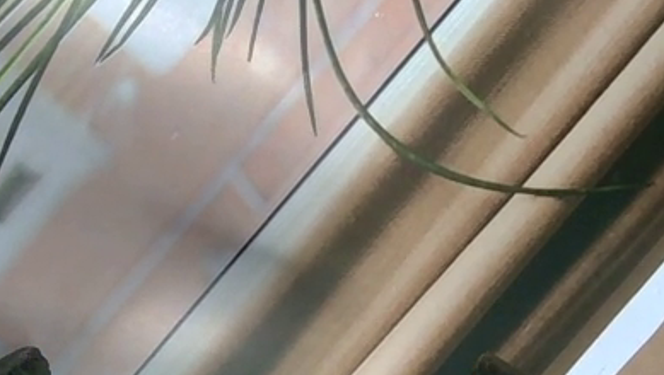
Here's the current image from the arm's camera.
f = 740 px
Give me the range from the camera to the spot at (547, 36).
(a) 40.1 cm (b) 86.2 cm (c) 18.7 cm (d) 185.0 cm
c
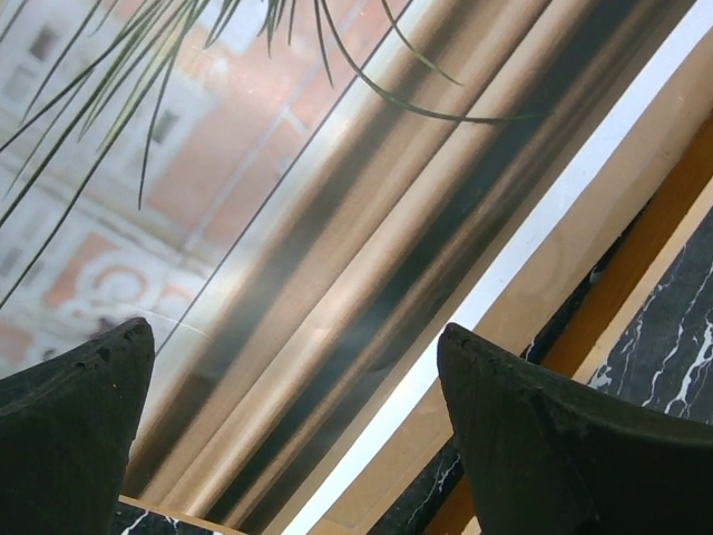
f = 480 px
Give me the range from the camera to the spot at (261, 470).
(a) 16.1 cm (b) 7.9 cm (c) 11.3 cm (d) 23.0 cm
d
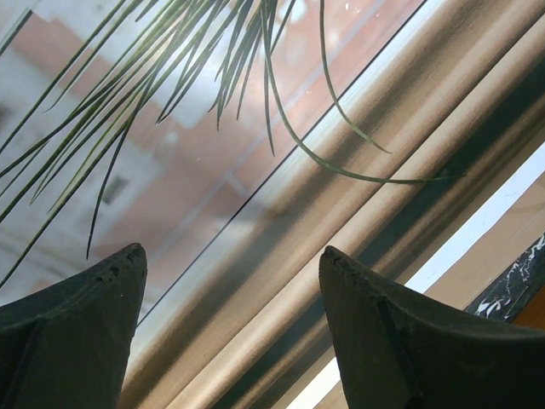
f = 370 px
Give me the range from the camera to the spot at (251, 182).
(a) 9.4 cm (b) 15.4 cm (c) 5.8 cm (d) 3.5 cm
b
